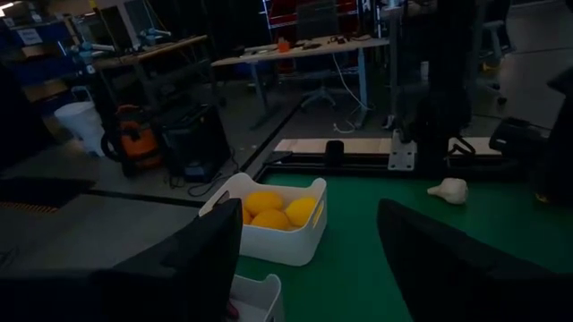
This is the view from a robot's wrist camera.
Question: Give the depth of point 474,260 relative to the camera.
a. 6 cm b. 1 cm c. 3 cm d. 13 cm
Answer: a

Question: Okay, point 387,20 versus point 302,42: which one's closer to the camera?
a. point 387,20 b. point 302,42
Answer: a

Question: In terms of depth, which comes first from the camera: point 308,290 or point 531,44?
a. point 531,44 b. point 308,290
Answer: b

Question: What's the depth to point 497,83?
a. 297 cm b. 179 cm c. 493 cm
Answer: a

